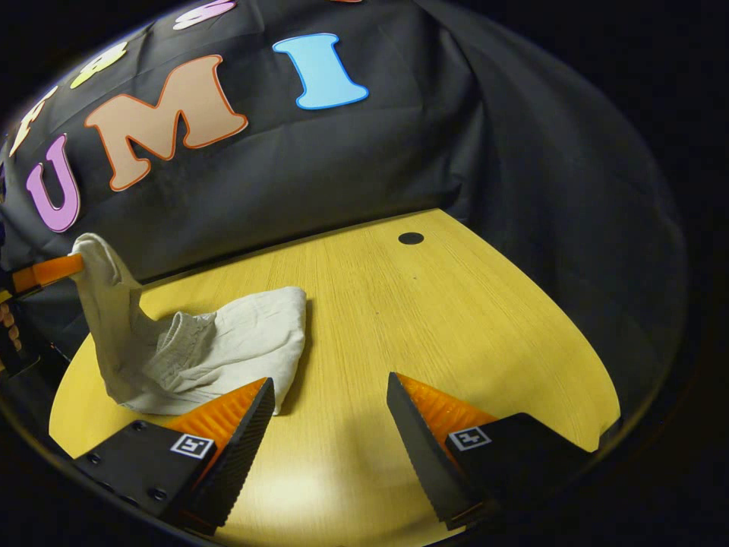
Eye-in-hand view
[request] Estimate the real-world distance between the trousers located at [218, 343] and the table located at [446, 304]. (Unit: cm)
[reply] Approx. 35.1 centimeters.
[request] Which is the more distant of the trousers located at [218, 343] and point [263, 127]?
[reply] Point [263, 127].
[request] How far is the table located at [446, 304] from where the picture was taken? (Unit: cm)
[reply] Approx. 34.9 centimeters.
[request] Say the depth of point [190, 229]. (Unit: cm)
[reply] Approx. 51.8 centimeters.
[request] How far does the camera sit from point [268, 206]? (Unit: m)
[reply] Approx. 0.544 meters.
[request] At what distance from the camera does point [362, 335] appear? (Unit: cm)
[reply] Approx. 32.5 centimeters.
